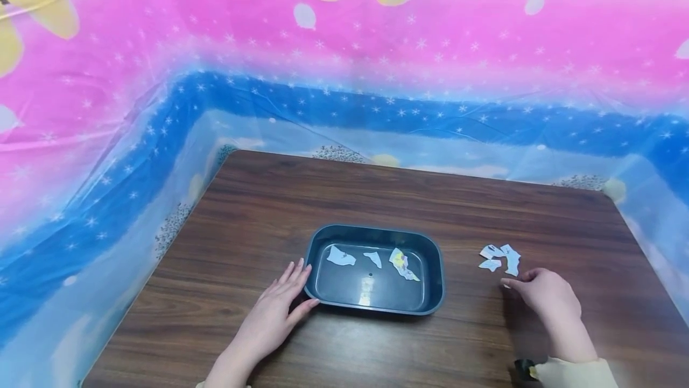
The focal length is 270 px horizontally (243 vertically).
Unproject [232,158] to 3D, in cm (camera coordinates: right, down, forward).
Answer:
(-30.8, -10.9, 71.2)

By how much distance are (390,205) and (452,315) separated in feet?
0.91

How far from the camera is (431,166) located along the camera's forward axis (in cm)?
71.2

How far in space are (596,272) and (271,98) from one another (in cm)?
79.5

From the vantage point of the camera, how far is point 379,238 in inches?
22.46

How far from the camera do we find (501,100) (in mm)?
545

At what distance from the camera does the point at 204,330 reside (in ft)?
1.48

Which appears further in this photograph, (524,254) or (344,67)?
(524,254)

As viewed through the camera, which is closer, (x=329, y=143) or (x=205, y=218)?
(x=205, y=218)

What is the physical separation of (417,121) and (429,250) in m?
0.31

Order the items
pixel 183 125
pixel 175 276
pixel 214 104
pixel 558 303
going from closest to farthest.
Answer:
1. pixel 558 303
2. pixel 175 276
3. pixel 183 125
4. pixel 214 104

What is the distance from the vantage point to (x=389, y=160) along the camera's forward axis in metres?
0.71

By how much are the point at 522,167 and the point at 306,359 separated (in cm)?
67.0

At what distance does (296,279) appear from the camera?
0.44 metres

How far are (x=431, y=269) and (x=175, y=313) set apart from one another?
468 mm

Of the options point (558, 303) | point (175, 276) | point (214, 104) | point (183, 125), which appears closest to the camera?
point (558, 303)

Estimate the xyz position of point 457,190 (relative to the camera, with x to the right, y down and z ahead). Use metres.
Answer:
(0.274, -0.014, 0.681)

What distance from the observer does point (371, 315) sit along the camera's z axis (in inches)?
18.86

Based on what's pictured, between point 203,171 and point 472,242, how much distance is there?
65.3 centimetres

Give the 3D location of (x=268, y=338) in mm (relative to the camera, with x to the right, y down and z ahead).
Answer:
(-111, 218, 370)

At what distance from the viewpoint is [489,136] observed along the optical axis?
0.61 meters

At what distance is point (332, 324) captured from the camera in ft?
1.53

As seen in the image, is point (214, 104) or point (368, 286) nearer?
point (368, 286)
